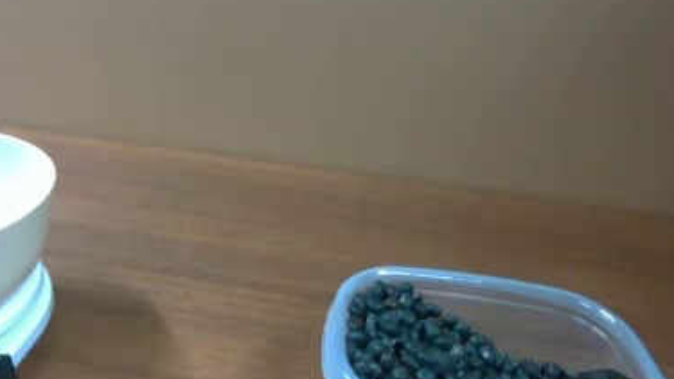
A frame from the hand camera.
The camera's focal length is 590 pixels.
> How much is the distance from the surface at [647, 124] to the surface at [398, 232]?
29.0 centimeters.
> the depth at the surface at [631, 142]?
61.4 centimeters.
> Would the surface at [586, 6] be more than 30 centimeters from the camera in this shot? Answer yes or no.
Yes.
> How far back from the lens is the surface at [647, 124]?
60.5 centimeters.
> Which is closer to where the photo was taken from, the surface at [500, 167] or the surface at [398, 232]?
The surface at [398, 232].
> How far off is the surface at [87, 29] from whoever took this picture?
59.3 centimeters.
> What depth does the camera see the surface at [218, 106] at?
62.2 centimeters.
